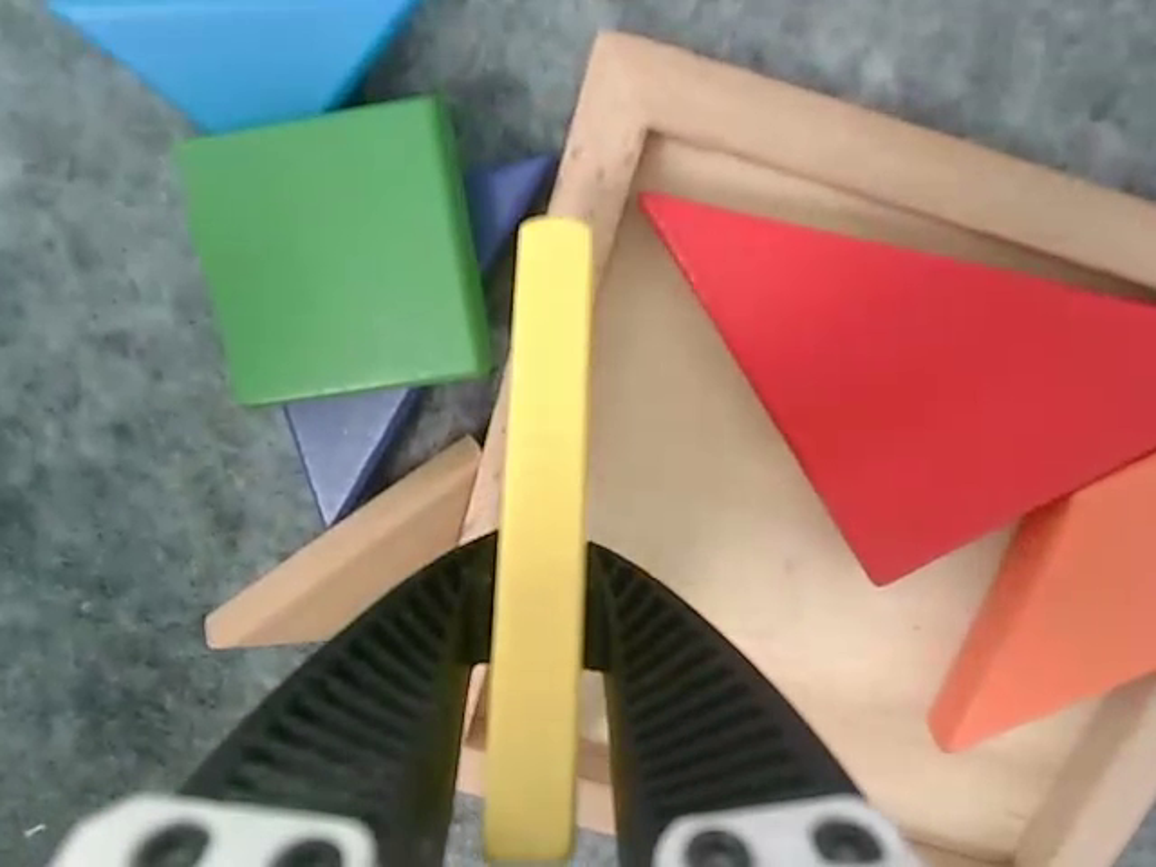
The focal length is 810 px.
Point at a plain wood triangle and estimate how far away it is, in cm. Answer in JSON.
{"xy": [351, 569], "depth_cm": 12.4}
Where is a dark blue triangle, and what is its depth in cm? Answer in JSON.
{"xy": [362, 452], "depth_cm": 12.3}
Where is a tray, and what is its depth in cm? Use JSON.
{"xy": [866, 154], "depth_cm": 10.7}
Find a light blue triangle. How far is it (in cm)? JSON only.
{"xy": [235, 46], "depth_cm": 10.5}
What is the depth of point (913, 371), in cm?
11.5
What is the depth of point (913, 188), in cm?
10.8
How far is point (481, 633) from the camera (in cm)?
10.6
